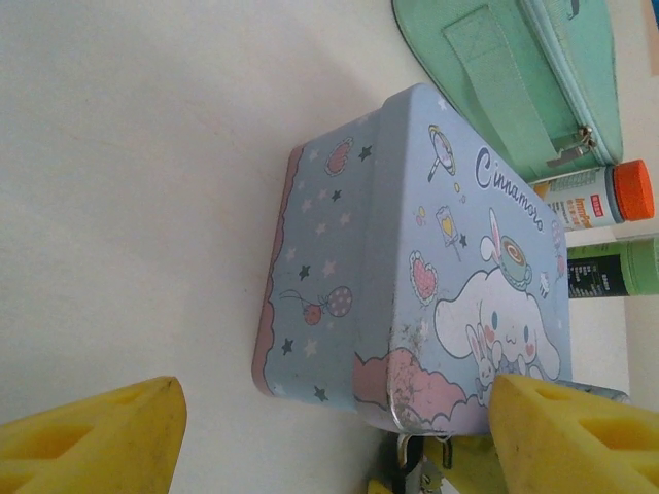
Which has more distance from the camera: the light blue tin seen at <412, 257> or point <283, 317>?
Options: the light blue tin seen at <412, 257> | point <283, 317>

point <283, 317>

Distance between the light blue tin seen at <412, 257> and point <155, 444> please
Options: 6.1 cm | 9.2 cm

9.2 cm

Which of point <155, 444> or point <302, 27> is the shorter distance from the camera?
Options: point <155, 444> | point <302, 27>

point <155, 444>

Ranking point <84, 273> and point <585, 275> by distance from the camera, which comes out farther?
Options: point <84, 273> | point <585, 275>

point <585, 275>

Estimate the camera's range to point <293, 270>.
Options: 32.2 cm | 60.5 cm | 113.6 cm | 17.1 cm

17.1 cm

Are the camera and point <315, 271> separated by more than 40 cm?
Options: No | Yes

No

